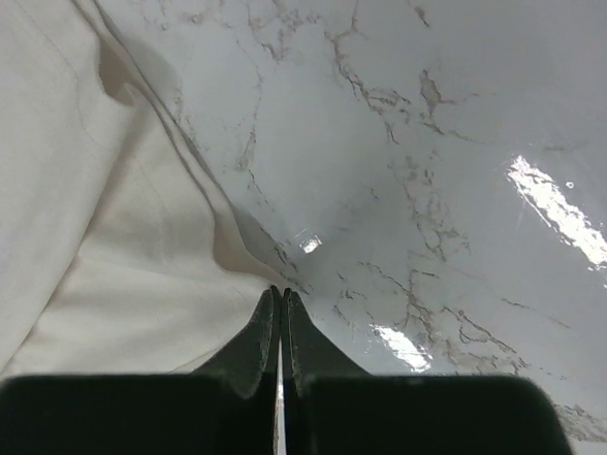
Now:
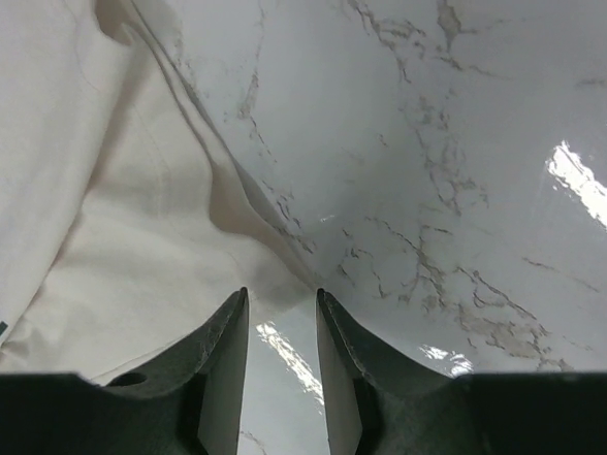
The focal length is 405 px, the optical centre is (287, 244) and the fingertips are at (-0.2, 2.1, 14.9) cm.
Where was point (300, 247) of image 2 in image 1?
[297, 288]
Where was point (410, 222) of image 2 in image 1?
[400, 266]
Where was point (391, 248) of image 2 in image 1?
[383, 290]
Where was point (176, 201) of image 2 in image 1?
[178, 245]
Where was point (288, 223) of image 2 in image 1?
[285, 267]
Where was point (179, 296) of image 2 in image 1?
[179, 334]
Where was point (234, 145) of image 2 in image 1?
[233, 195]
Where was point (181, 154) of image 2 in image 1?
[182, 201]
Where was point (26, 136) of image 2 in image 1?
[21, 183]
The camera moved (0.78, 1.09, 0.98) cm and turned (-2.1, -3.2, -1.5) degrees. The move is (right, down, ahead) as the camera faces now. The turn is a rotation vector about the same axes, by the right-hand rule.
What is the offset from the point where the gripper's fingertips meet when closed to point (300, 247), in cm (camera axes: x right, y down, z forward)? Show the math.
Same point in image 1: (297, 288)
Lens distortion: small
Without the rotation = (297, 288) rotated by (2.1, 3.2, 1.5) degrees = (319, 274)
Shift in y = 274 - 247 = 27 px
Pixels from centre = 274 - 244 = 30 px
Depth = (focal length * move down - pixels from centre * move ahead) / shift = (405 * 1.09 - 30 * 0.98) / 27 = (441.45 - 29.4) / 27 = 412.05 / 27 = 15.3 cm
Right of the camera = (x - centre x) * depth / focal length = (300 - 287) * 15.3 / 405 = 0.5 cm
Down from the camera = (y - centre y) * depth / focal length = (247 - 244) * 15.3 / 405 = 0.1 cm
Offset = (right, down, depth) - fingertips = (0.5, 0.1, 15.3) - (-0.2, 2.1, 14.9) = (0.7, -2.0, 0.4) cm
Between the fingers? no
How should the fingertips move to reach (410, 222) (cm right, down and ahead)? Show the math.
Same point in image 1: (400, 266)
Lens distortion: small
Without the rotation = (400, 266) rotated by (2.1, 3.2, 1.5) degrees = (424, 255)
Shift in y = 255 - 222 = 33 px
Pixels from centre = 255 - 244 = 11 px
Depth = (focal length * move down - pixels from centre * move ahead) / shift = (405 * 1.09 - 11 * 0.98) / 33 = (441.45 - 10.78) / 33 = 430.67 / 33 = 13.1 cm
Right of the camera = (x - centre x) * depth / focal length = (410 - 287) * 13.1 / 405 = 4.0 cm
Down from the camera = (y - centre y) * depth / focal length = (222 - 244) * 13.1 / 405 = -0.7 cm
Offset = (right, down, depth) - fingertips = (4.0, -0.7, 13.1) - (-0.2, 2.1, 14.9) = (4.2, -2.8, -1.8) cm
Between the fingers? no
